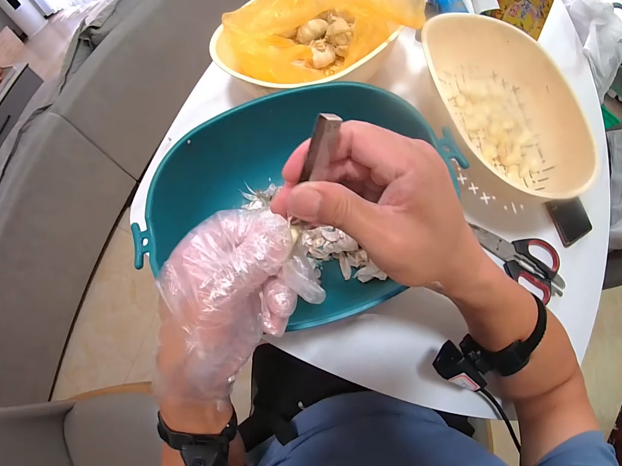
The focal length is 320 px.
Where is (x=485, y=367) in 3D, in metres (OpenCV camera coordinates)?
(0.168, 0.125, 0.248)

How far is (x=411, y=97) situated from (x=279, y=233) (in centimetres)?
37.7

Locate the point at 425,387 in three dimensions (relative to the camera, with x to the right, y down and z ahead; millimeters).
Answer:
(139, 179, 325)

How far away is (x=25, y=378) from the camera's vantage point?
83.5cm

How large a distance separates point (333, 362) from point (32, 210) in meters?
1.077

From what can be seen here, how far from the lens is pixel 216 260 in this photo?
0.192 m

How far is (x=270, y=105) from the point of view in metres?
0.338

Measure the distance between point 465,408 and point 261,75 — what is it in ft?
1.583

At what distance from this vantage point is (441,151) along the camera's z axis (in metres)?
0.291

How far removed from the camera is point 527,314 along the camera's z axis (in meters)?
0.210

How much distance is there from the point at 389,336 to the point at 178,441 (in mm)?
249

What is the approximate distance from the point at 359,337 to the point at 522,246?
24.6 centimetres

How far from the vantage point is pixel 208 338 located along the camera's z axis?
177mm

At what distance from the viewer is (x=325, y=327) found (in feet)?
1.178

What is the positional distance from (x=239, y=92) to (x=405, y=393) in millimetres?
500

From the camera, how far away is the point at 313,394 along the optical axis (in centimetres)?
51.7

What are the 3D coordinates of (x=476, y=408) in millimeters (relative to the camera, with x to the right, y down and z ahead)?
(209, 211, 306)

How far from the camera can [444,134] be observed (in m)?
0.300
